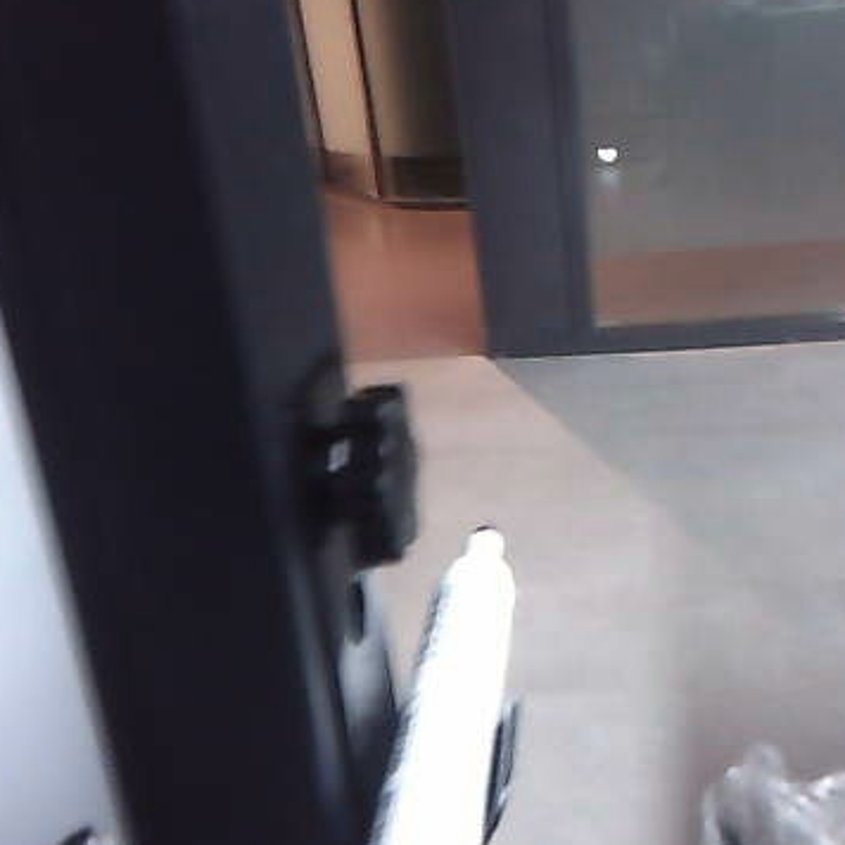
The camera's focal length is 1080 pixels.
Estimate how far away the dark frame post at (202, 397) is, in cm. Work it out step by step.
Physical size ≈ 3.7 cm
Endpoints: (32, 440), (343, 362)
Size in pixels = √((343 - 32)² + (440 - 362)²) = 321 px
Depth = focal length × physical size / size in pixels = 1080 × 3.7 / 321 = 12.4 cm
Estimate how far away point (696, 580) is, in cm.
190.2
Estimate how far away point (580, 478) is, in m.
2.313
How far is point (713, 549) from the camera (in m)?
1.988
